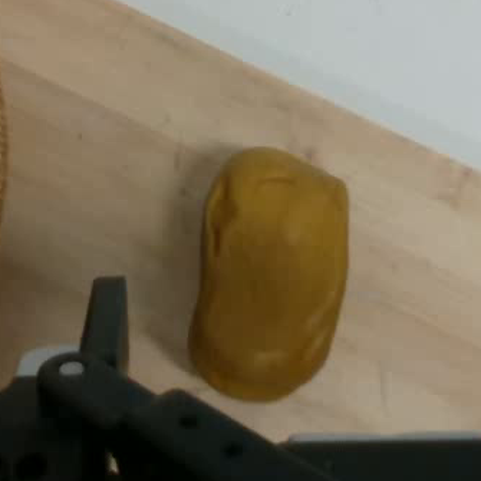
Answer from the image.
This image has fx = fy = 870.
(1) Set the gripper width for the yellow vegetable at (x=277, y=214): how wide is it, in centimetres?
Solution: 5.0 cm, roughly.
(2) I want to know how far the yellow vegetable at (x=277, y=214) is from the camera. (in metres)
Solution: 0.305 m.
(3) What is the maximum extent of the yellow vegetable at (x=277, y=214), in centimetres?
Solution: close to 9.0 cm
